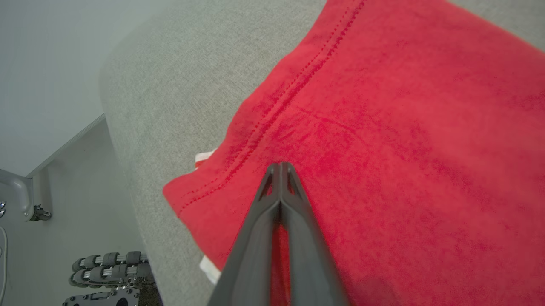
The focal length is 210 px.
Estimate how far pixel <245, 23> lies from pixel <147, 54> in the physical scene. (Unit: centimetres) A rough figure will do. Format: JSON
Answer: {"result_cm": 13}
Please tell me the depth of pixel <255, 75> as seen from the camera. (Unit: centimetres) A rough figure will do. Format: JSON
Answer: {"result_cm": 17}
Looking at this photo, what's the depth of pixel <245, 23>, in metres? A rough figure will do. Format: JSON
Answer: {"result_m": 0.22}
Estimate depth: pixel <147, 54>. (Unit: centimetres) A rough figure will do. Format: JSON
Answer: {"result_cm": 25}
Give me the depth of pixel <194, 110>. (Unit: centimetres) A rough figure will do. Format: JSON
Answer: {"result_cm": 18}
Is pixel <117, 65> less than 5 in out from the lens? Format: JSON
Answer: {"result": false}
